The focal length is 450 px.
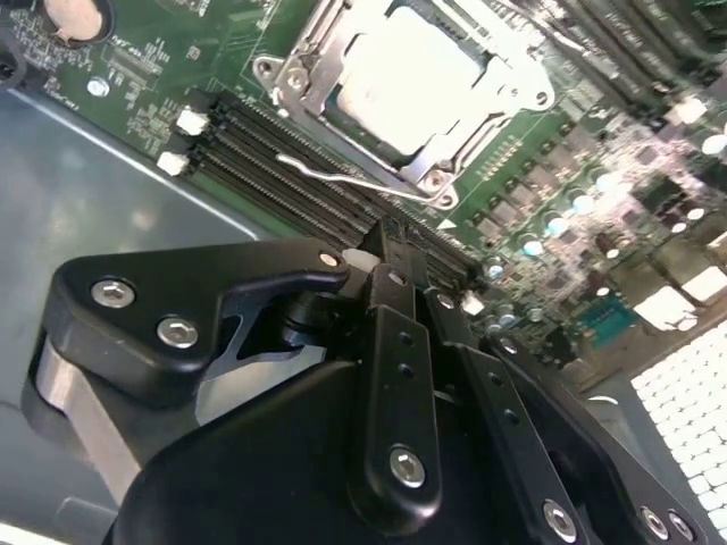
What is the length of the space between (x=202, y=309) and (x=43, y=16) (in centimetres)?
16.5

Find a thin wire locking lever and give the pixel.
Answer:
(353, 181)

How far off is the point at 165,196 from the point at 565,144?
0.172 m

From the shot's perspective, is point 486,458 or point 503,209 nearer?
point 486,458

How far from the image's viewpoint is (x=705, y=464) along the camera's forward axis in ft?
0.554

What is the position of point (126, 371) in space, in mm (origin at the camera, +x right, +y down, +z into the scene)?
(-35, 15, 66)

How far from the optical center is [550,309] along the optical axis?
23.6cm

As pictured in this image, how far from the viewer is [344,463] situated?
6.6 cm

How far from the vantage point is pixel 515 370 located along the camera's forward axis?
0.353ft

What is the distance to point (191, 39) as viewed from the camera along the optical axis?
17.0 centimetres

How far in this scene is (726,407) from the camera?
0.571ft

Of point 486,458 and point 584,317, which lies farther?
point 584,317

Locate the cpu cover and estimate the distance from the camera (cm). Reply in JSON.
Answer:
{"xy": [319, 55], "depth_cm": 16.5}

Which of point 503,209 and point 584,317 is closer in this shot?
point 503,209

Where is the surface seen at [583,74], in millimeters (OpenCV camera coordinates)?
(85, -75, 171)

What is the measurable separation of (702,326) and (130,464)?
8.84 inches

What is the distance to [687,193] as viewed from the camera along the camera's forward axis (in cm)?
19.1

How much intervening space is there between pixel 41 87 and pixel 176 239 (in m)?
0.080

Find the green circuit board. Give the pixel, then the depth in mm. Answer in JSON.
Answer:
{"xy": [172, 68], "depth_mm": 176}

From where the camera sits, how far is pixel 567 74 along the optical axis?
0.171 meters
